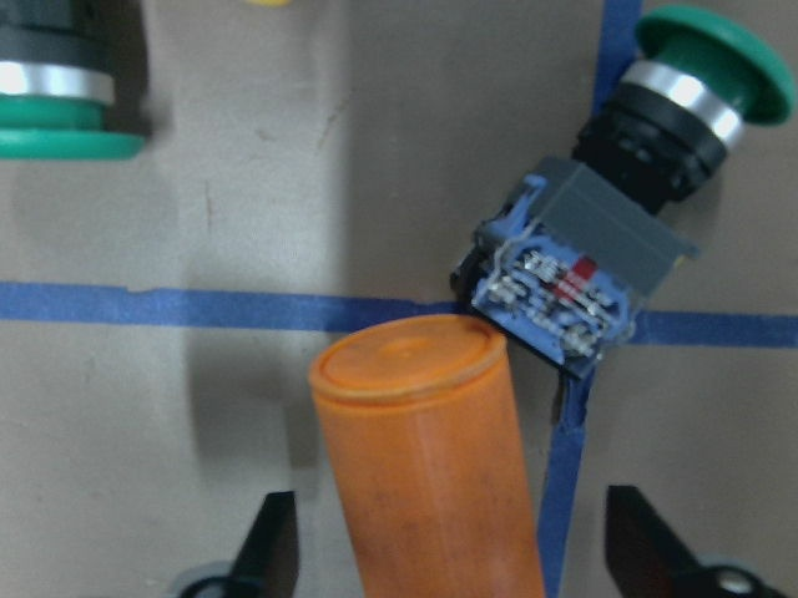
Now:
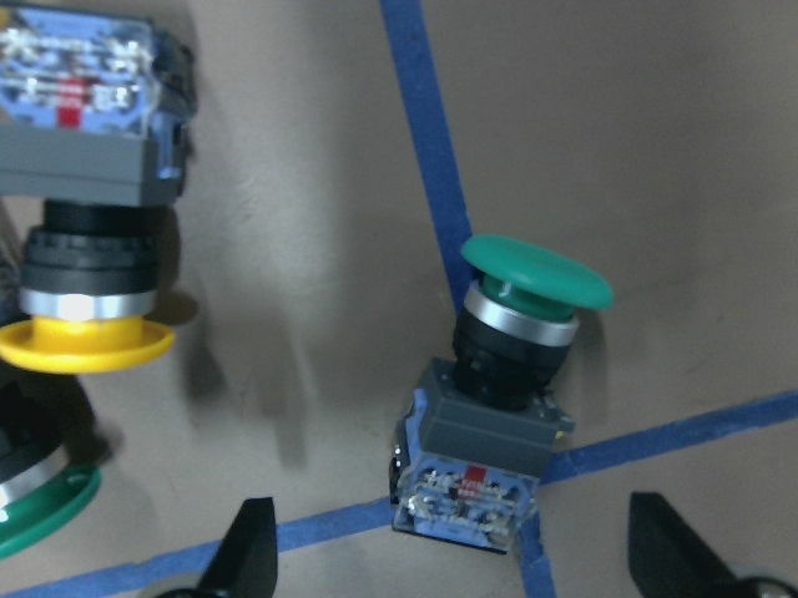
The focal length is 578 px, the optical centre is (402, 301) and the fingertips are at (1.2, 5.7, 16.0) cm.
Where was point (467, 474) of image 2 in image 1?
[576, 265]
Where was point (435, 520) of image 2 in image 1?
[519, 314]
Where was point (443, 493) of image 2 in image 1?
[541, 281]
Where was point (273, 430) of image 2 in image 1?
[346, 181]
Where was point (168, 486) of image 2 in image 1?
[205, 206]
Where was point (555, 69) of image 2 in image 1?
out of view
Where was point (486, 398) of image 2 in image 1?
[624, 186]
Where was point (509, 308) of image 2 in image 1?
[690, 80]
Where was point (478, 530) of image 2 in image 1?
[559, 341]
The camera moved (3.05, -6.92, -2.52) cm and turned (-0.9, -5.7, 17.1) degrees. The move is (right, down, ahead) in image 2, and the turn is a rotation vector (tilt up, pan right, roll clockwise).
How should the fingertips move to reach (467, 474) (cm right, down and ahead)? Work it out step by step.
In image 1: (576, 265)
Lens distortion: small
Without the rotation = (576, 265) rotated by (0.9, 5.7, -17.1) degrees = (620, 194)
Disparity in y = 194 − 474 = -280 px
Pixels from centre = 194 − 301 = -107 px
Depth = (focal length × move down − pixels from centre × move ahead) / disparity = (578 × (-6.92) − (-107) × (-2.52)) / (-280) = (-3999.76 − 269.64) / (-280) = -4269.4 / (-280) = 15.2 cm
Right of the camera = (x − centre x) × depth / focal length = (467 − 402) × 15.2 / 578 = 1.7 cm
Down from the camera = (y − centre y) × depth / focal length = (474 − 301) × 15.2 / 578 = 4.5 cm
Offset = (right, down, depth) − fingertips = (1.7, 4.5, 15.2) − (1.2, 5.7, 16.0) = (0.5, -1.2, -0.8) cm
If I closed now, would that point be between the fingertips? maybe
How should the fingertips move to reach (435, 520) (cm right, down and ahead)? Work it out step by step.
In image 1: (519, 314)
Lens distortion: small
Without the rotation = (519, 314) rotated by (0.9, 5.7, -17.1) degrees = (577, 261)
Disparity in y = 261 − 520 = -259 px
Pixels from centre = 261 − 301 = -40 px
Depth = (focal length × move down − pixels from centre × move ahead) / disparity = (578 × (-6.92) − (-40) × (-2.52)) / (-259) = (-3999.76 − 100.8) / (-259) = -4100.56 / (-259) = 15.8 cm
Right of the camera = (x − centre x) × depth / focal length = (435 − 402) × 15.8 / 578 = 0.9 cm
Down from the camera = (y − centre y) × depth / focal length = (520 − 301) × 15.8 / 578 = 6.0 cm
Offset = (right, down, depth) − fingertips = (0.9, 6.0, 15.8) − (1.2, 5.7, 16.0) = (-0.3, 0.3, -0.2) cm
If I closed now, would that point be between the fingertips? yes
